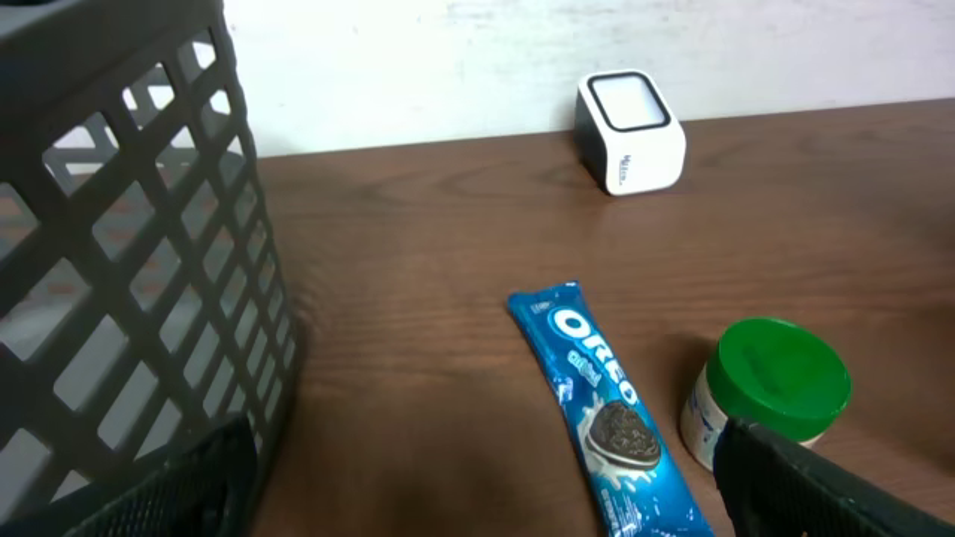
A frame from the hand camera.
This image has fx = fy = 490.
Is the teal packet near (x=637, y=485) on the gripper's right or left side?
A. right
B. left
A
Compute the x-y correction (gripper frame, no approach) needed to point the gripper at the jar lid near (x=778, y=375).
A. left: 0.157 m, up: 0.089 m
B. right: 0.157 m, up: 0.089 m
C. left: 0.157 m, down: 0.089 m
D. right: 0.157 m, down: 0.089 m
D
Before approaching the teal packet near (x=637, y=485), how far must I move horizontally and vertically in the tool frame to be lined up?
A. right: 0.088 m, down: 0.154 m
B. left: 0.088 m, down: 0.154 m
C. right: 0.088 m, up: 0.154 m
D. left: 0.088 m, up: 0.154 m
A
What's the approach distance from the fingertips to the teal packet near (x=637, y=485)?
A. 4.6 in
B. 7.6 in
A
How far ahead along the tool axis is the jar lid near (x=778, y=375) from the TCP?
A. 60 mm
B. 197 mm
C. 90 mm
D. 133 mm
D
